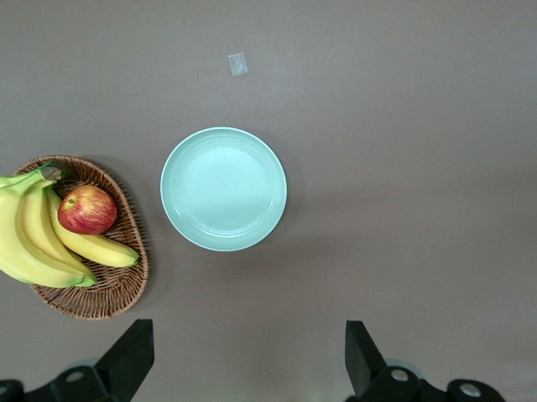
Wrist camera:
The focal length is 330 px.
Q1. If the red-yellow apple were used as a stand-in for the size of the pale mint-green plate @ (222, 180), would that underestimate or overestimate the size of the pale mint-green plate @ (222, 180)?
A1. underestimate

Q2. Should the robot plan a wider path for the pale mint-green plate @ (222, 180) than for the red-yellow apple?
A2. yes

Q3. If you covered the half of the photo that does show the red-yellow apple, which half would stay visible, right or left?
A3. right

